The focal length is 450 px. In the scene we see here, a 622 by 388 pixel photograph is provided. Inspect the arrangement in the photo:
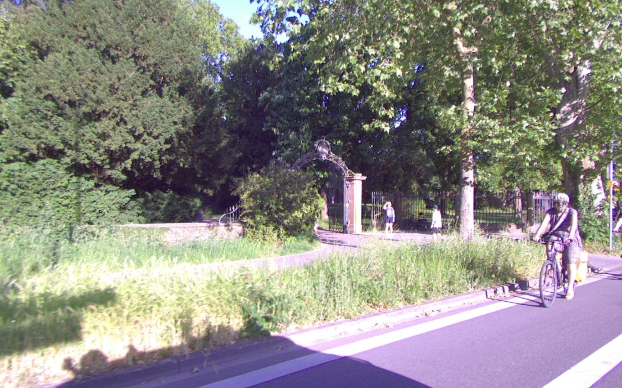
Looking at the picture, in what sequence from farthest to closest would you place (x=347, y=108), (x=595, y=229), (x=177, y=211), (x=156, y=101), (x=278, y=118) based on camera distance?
1. (x=278, y=118)
2. (x=347, y=108)
3. (x=177, y=211)
4. (x=156, y=101)
5. (x=595, y=229)

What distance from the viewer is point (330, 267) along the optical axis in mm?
8095

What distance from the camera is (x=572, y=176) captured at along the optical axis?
17.7 metres

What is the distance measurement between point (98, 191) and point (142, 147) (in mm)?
5676

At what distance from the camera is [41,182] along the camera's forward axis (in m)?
20.1

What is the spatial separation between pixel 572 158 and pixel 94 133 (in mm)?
20589

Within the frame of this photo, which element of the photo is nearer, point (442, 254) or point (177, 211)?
point (442, 254)

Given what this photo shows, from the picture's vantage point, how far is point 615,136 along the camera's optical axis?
56.8 ft

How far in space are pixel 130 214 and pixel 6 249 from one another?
1682 centimetres

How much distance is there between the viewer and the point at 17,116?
19685 millimetres

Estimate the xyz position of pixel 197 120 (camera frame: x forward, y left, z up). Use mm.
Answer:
(22550, 5831, 3610)

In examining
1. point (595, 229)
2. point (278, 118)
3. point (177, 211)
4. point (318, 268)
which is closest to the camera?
point (318, 268)

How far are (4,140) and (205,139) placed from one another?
972 centimetres

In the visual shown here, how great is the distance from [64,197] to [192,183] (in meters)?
8.21

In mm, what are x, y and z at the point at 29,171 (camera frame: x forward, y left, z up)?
(20721, 13678, 1082)

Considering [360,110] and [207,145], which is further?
[360,110]

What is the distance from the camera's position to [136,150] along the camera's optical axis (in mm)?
20396

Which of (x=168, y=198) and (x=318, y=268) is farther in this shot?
(x=168, y=198)

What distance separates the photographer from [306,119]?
3271 centimetres

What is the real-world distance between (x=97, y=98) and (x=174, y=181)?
7600 millimetres

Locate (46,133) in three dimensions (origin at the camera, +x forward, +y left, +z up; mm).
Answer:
(19672, 12189, 2698)

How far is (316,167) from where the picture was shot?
110 feet

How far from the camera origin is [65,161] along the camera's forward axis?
20.4 meters
